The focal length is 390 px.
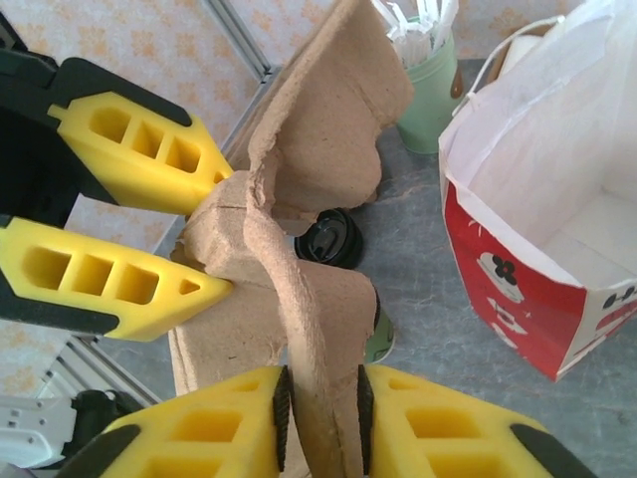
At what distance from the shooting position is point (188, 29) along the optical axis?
807 mm

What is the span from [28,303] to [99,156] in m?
0.049

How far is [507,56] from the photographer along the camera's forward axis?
559mm

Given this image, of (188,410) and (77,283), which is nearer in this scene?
(188,410)

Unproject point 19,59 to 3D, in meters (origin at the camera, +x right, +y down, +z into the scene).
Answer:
(-0.089, -0.052, 0.113)

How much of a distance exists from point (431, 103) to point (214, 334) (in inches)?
18.22

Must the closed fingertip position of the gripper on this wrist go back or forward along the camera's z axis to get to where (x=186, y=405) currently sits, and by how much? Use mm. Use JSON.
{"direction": "back", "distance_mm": 23}

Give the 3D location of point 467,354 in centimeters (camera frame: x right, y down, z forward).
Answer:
(16.1, 13.1, 43.0)

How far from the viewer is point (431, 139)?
566 mm

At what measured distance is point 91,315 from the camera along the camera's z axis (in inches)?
4.25

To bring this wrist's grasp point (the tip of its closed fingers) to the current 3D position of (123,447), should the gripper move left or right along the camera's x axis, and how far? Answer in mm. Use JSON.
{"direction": "left", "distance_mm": 30}

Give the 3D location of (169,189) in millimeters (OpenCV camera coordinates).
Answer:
(-54, -16, 136)

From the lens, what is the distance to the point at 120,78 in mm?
125

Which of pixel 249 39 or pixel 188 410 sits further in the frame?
pixel 249 39

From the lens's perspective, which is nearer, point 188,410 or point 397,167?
point 188,410

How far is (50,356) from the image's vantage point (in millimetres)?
733

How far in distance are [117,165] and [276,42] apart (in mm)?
855

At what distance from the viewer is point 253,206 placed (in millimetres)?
101

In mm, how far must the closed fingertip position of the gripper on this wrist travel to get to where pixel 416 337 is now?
396

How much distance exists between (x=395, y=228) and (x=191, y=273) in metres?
0.453

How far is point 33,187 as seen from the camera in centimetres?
14.1

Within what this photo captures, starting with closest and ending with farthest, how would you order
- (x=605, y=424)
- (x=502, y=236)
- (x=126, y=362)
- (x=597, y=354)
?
(x=502, y=236), (x=605, y=424), (x=597, y=354), (x=126, y=362)

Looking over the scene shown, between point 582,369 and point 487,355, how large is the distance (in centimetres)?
8.8

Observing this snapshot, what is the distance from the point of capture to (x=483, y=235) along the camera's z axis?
24.3 cm

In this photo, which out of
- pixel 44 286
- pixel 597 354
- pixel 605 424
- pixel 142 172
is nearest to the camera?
pixel 44 286

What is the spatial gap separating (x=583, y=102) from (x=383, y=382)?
1.152ft

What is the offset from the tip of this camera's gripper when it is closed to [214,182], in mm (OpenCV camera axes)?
(-38, -54, 42)
